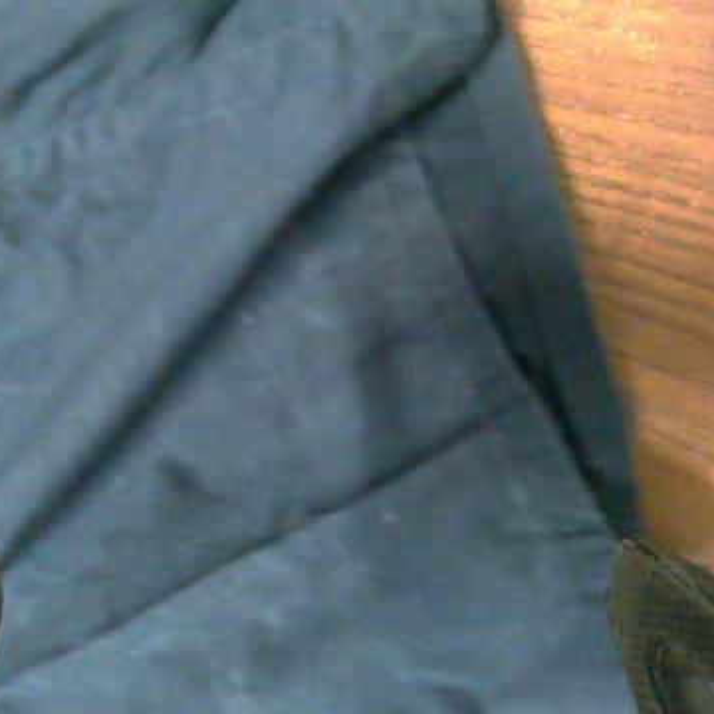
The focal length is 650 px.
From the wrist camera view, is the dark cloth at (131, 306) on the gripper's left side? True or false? true
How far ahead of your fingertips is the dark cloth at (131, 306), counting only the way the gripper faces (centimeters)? 12.7
